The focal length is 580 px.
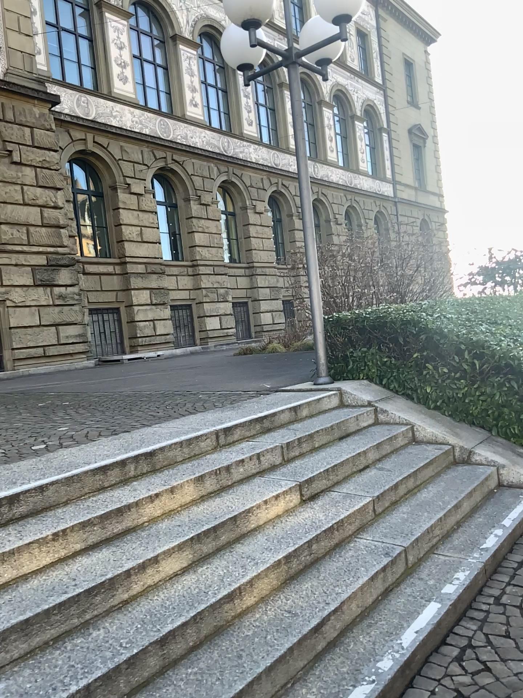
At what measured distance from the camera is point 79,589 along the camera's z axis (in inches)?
93.3

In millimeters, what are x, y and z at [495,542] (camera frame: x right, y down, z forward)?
(1401, 1196, 3445)

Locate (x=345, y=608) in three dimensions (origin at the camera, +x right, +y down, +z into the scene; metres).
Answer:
(0.39, 1.22, 2.66)

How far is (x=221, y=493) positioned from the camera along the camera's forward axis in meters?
3.43

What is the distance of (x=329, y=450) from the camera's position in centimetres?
427

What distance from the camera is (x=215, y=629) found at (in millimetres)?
2445

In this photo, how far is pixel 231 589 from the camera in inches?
101

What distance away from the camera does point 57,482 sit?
10.1 ft

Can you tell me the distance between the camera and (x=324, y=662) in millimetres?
2436

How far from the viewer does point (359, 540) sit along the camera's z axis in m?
3.29

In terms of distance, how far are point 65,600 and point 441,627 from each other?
1705 mm

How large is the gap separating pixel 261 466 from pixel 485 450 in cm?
203

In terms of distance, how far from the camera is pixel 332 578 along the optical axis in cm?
288

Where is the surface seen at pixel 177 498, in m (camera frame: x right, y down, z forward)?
(-0.46, 0.88, 3.23)

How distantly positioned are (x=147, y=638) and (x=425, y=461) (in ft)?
8.95

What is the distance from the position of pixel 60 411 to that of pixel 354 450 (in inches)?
99.6

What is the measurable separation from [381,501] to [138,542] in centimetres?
165
